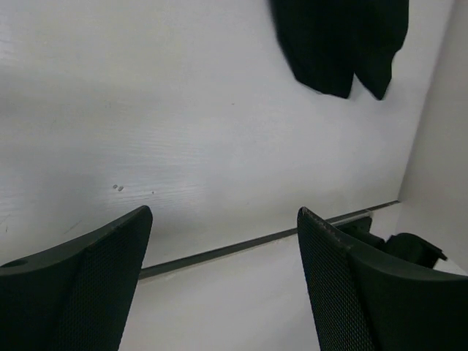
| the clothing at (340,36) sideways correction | 13.3 cm to the right. |
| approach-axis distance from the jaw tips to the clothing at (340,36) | 27.3 cm. |
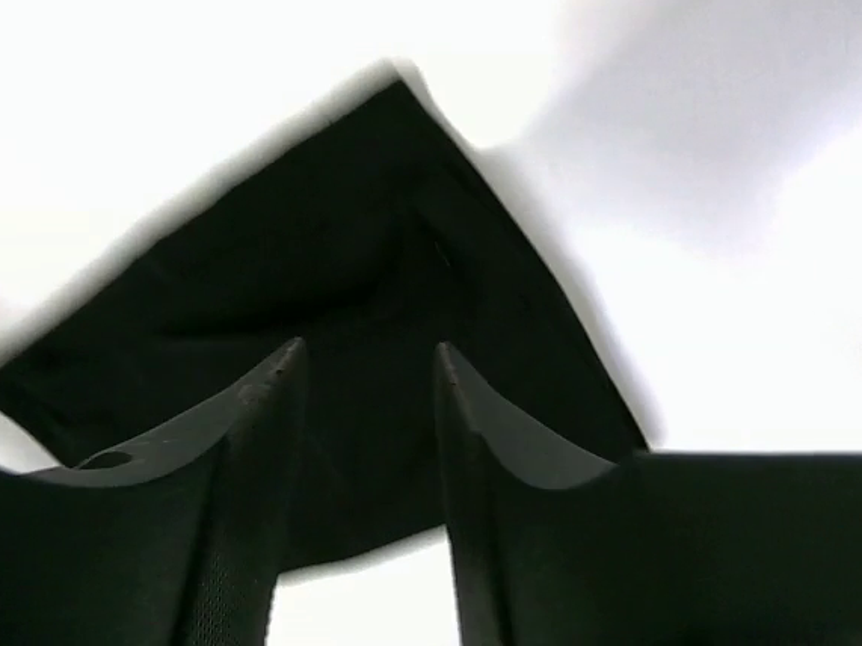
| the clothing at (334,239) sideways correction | 1.9 cm to the left. |
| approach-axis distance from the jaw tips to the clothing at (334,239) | 9.4 cm. |
